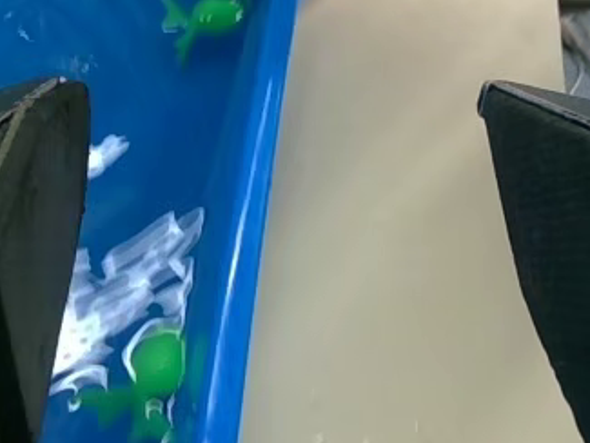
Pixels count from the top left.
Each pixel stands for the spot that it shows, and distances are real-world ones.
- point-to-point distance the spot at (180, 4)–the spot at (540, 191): 26.6 centimeters
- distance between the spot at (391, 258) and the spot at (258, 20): 11.2 centimeters
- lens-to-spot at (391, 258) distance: 30.6 centimeters
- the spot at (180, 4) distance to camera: 32.1 centimeters
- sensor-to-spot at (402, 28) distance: 38.0 centimeters
